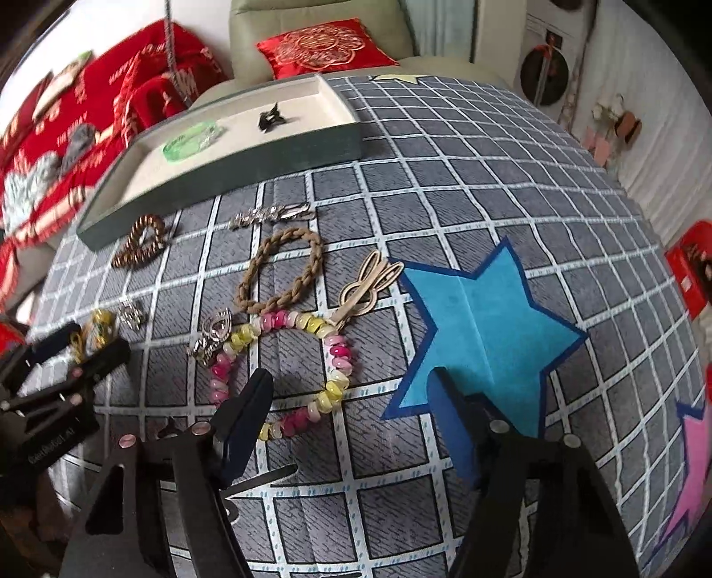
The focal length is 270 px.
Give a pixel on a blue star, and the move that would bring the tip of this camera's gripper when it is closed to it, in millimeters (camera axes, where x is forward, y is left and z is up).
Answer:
[481, 329], offset (3, -69, 23)

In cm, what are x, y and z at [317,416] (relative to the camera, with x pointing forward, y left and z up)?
(11.0, 1.3, -4.8)

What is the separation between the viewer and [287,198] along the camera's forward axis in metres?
0.19

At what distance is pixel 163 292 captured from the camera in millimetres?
156

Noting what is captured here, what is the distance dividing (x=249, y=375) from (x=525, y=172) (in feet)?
0.91

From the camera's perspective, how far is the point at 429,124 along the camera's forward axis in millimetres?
239

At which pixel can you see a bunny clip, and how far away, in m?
(370, 285), 0.146 m

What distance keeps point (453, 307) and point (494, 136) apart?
0.23 m

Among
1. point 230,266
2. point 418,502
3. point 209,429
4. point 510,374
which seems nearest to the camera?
point 209,429

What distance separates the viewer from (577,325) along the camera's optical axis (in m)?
0.13

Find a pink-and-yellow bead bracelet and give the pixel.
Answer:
(337, 351)

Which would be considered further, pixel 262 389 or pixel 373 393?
pixel 373 393

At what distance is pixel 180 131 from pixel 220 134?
99mm

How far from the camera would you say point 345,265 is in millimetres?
155

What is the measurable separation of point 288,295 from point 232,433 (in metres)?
0.08

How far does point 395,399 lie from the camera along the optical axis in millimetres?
119

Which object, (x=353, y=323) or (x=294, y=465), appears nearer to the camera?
(x=294, y=465)

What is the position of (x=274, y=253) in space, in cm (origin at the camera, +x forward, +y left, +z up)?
(16.3, 4.5, 3.1)

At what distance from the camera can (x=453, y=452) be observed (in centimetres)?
7.8

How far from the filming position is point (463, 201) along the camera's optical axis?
0.18 metres
